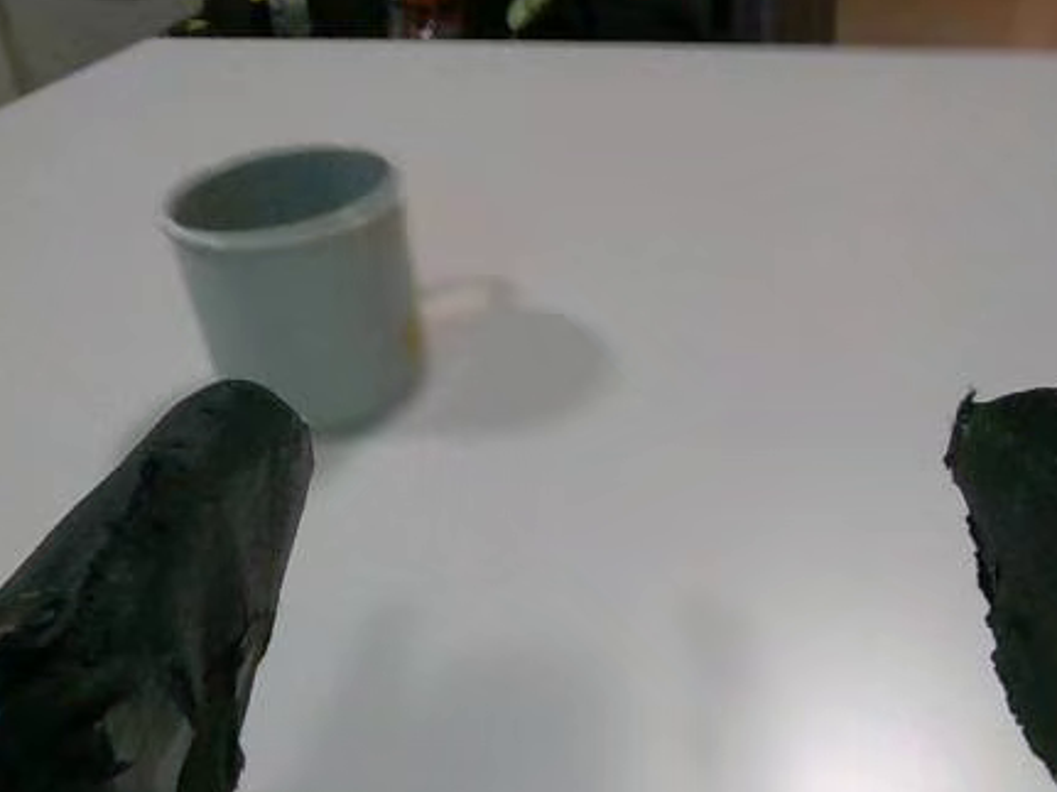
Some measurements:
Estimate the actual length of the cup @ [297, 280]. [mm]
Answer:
about 108mm
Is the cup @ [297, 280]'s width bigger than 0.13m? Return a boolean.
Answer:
false
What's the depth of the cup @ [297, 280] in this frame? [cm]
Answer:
about 31.9cm
